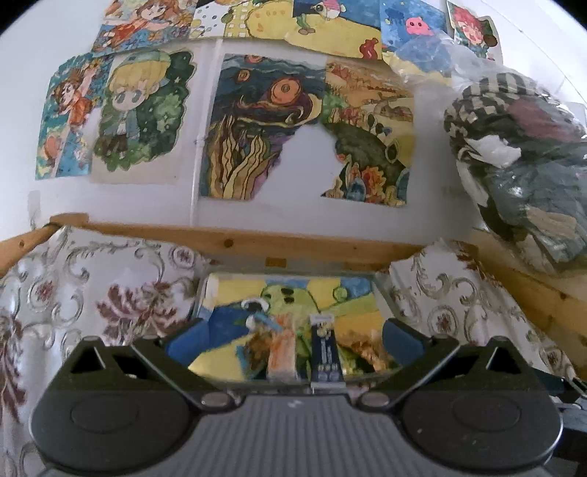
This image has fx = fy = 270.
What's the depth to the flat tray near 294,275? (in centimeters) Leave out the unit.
56.2
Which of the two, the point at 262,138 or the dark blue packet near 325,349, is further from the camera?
point at 262,138
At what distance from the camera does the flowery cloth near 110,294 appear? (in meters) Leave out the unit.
0.351
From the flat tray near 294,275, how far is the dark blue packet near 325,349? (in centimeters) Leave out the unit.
20.7
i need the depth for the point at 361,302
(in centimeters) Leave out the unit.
53.2
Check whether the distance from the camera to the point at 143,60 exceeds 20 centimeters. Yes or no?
Yes.
